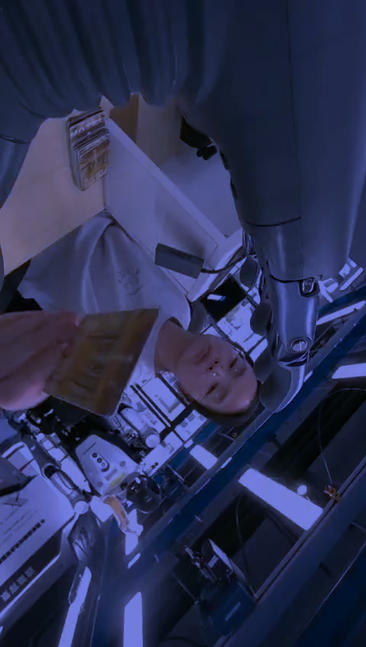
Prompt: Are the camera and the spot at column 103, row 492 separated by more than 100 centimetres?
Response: Yes.

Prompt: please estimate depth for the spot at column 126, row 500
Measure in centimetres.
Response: The spot at column 126, row 500 sits 175 centimetres from the camera.

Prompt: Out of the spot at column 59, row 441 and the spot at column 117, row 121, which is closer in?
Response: Weighing the spot at column 59, row 441 against the spot at column 117, row 121 for camera distance, the nearer is the spot at column 117, row 121.

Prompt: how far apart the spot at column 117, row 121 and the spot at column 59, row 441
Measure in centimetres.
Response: The estimated distance from the spot at column 59, row 441 to the spot at column 117, row 121 is 170 centimetres.

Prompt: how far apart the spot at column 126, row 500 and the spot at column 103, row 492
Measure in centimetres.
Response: The spot at column 126, row 500 and the spot at column 103, row 492 sit about 17 centimetres from each other.

